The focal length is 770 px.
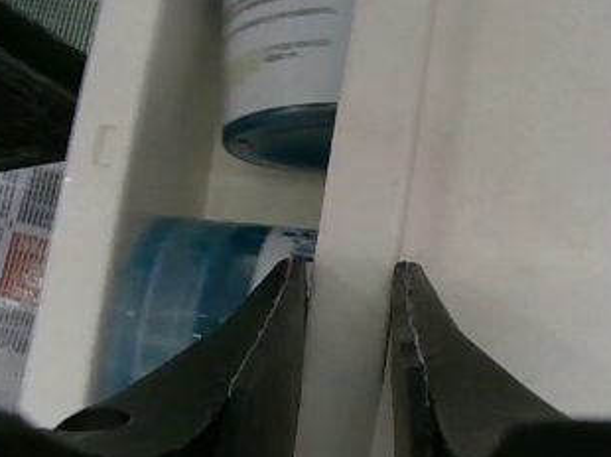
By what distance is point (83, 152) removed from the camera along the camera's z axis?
0.548 feet

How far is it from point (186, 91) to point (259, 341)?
0.10m

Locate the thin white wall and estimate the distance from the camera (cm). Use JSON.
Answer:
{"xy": [381, 65], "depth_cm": 14.7}

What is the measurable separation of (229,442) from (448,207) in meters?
0.09

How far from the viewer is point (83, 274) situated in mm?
166

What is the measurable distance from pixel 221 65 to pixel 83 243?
0.199 ft

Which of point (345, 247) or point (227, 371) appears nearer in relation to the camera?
point (227, 371)

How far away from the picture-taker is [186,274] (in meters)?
0.16

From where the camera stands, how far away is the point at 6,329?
396 millimetres

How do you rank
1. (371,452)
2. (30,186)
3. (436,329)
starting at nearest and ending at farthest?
(436,329), (371,452), (30,186)

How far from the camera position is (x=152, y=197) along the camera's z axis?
6.94 inches

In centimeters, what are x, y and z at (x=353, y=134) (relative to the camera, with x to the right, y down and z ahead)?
(0.9, -1.8, 14.6)

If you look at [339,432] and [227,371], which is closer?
[227,371]

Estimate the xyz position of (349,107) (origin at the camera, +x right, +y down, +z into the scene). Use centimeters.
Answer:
(0.9, -2.3, 14.6)

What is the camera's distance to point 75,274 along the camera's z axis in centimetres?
16.7

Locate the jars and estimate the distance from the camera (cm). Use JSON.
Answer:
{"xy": [292, 6], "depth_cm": 16.4}

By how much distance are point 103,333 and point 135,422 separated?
9.3cm

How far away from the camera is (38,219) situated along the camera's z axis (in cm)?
40.0

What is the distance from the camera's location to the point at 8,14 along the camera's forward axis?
21.6 cm
